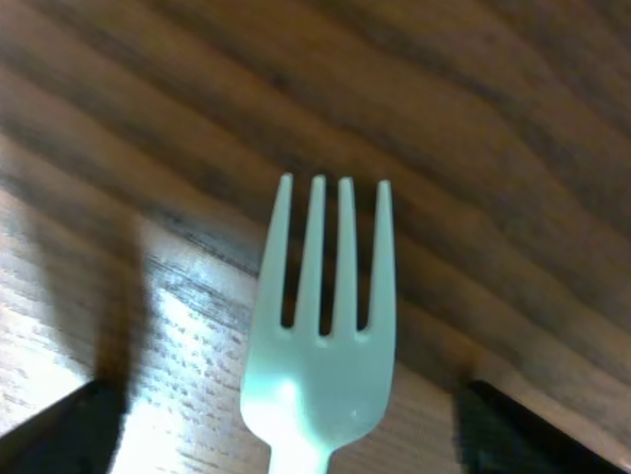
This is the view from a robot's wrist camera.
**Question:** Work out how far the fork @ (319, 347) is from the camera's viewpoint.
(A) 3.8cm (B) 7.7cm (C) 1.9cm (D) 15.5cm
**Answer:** B

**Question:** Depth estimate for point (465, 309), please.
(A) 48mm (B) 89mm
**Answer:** B

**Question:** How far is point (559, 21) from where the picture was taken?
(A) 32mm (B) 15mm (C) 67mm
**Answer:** C

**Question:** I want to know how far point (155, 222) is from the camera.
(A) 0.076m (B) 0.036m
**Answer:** A

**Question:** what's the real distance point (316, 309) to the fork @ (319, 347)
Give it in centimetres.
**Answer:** 0.6cm.

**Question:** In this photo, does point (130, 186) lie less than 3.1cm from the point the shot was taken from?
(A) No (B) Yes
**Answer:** A

